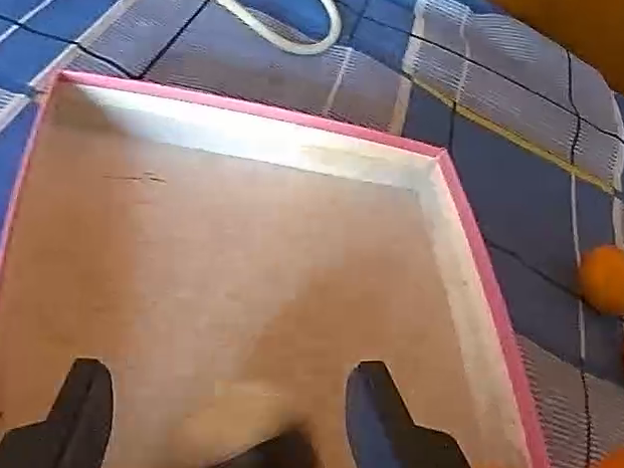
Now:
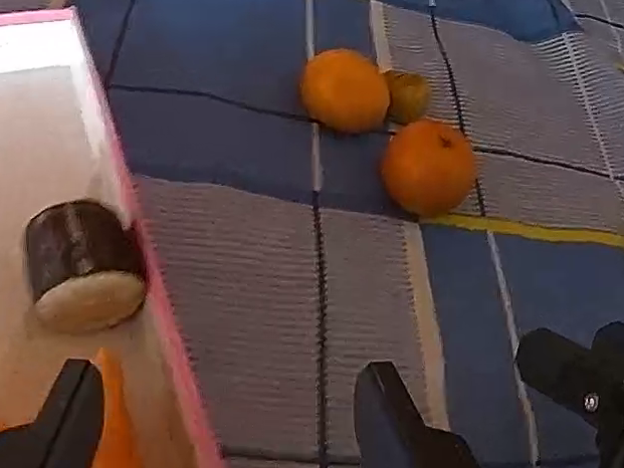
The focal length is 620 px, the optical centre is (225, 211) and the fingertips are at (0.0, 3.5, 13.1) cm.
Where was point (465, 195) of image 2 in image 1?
out of view
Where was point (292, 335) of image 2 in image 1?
out of view
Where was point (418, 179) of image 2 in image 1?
out of view
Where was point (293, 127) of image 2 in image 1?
[567, 299]
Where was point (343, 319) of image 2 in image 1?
[598, 465]
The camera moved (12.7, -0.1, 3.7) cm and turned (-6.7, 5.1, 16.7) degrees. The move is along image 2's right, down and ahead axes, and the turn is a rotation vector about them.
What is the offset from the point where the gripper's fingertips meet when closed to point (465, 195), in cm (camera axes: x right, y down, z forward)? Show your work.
Same point in image 1: out of view, so can't triangulate
Depth ~ 24.3 cm
Right of the camera ~ 9.9 cm
Down from the camera ~ -0.7 cm
From the fingertips = (right, down, depth) - fingertips = (9.9, -0.7, 24.3) - (0.0, 3.5, 13.1) = (9.9, -4.2, 11.2) cm
Between the fingers? no
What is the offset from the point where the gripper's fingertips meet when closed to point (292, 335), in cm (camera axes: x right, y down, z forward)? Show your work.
Same point in image 1: out of view, so can't triangulate
Depth ~ 20.6 cm
Right of the camera = (x - centre x) * depth / focal length = (292 - 225) * 20.6 / 620 = 2.2 cm
Down from the camera = (y - centre y) * depth / focal length = (335 - 211) * 20.6 / 620 = 4.1 cm
From the fingertips = (right, down, depth) - fingertips = (2.2, 4.1, 20.6) - (0.0, 3.5, 13.1) = (2.2, 0.6, 7.5) cm
Between the fingers? no
